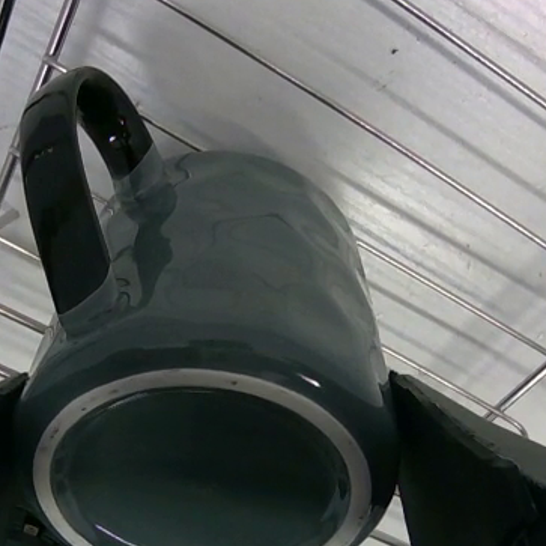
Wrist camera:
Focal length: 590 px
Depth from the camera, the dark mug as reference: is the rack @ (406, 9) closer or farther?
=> farther
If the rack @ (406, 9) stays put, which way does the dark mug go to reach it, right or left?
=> right
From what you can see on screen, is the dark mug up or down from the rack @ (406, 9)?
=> down
